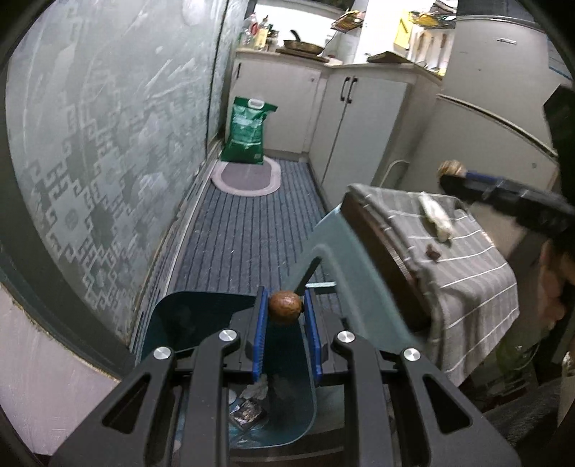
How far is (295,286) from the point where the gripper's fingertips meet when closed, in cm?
26.5

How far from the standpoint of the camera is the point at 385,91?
0.55m

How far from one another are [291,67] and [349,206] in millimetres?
1268

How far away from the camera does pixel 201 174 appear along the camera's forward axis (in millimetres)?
904

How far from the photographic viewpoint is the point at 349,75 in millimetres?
824

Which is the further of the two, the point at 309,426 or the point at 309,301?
the point at 309,426

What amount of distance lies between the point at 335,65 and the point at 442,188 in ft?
4.28

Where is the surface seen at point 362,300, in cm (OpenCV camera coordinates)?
(8.1, 6.5, 21.7)

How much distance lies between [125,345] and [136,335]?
0.180 ft

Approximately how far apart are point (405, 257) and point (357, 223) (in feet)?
0.25

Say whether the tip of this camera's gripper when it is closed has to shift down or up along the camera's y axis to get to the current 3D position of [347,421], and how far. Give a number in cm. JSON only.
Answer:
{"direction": "down", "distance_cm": 2.1}

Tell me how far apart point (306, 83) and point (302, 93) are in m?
0.08

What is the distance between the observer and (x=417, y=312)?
0.15 meters

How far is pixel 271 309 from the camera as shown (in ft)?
0.39

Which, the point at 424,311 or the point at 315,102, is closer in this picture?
the point at 424,311

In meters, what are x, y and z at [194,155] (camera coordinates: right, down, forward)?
(-0.356, -0.325, 0.773)

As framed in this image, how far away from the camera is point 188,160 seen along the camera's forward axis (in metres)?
0.70

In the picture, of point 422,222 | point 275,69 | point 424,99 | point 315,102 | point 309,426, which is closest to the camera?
point 309,426

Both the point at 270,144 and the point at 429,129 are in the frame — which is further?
the point at 270,144

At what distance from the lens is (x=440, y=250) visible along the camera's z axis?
9.21 inches

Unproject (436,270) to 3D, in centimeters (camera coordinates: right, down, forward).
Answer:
(16.0, 3.4, 19.3)

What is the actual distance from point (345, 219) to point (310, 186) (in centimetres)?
102.3

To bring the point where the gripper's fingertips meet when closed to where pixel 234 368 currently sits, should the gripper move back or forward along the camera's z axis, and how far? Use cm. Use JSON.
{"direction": "back", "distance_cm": 6.5}

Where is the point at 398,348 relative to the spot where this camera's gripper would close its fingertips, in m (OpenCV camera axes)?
(0.099, 0.061, 0.027)

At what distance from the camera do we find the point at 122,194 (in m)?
0.31

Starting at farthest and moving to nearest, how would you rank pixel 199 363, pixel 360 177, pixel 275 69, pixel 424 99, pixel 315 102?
pixel 315 102, pixel 275 69, pixel 360 177, pixel 424 99, pixel 199 363

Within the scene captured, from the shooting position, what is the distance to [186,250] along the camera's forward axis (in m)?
0.72
